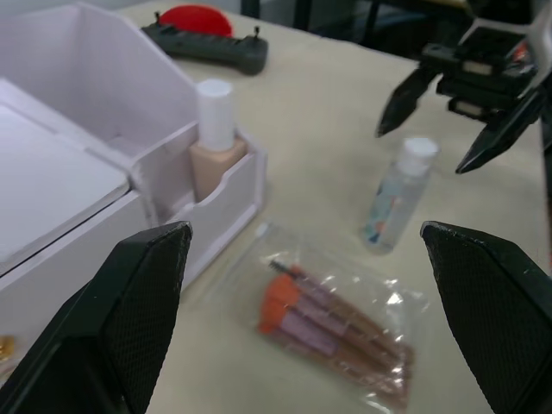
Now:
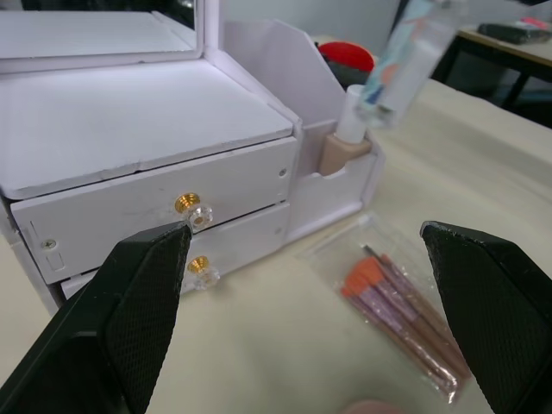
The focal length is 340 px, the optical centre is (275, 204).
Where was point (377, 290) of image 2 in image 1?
[297, 312]
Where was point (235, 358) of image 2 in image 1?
out of view
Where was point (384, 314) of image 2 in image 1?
[311, 339]
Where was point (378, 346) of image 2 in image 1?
[314, 383]
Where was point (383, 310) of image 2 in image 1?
[310, 335]
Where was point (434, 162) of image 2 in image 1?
[318, 128]
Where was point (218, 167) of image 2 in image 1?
[24, 287]
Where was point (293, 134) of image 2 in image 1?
[133, 187]
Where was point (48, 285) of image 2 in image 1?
out of view
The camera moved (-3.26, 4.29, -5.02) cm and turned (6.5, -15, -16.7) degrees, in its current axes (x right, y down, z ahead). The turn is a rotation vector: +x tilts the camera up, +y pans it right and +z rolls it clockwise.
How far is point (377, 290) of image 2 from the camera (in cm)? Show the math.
In image 1: (297, 312)
Lens distortion: small
Without the rotation = (297, 312) rotated by (-6.5, 15, 16.7) degrees = (350, 377)
Shift in y = 377 - 290 = 87 px
Pixels from centre = 377 - 204 = 173 px
Depth = (focal length * move down - pixels from centre * move ahead) / shift = (340 * 4.29 - 173 * (-5.02)) / 87 = (1458.6 - (-868.46)) / 87 = 2327.06 / 87 = 26.7 cm
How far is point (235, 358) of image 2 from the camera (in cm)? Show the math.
In image 1: out of view, so can't triangulate
Depth by eye ~ 21.2 cm
